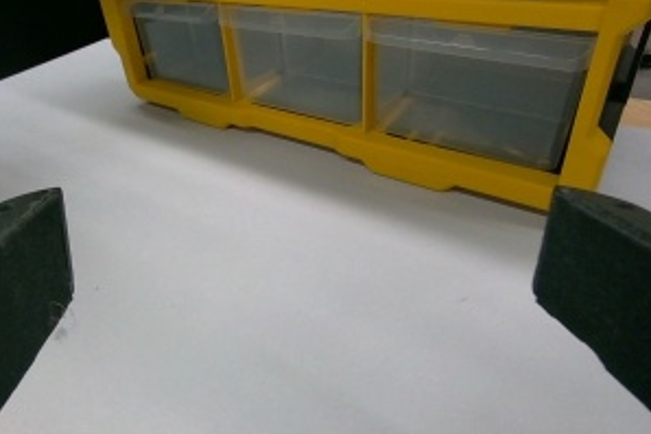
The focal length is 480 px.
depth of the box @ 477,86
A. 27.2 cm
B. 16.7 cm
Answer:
A.
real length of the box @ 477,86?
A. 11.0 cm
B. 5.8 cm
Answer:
A.
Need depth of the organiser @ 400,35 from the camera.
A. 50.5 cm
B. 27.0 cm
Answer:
B.
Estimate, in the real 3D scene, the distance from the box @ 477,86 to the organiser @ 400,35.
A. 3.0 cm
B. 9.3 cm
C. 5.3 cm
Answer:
C.
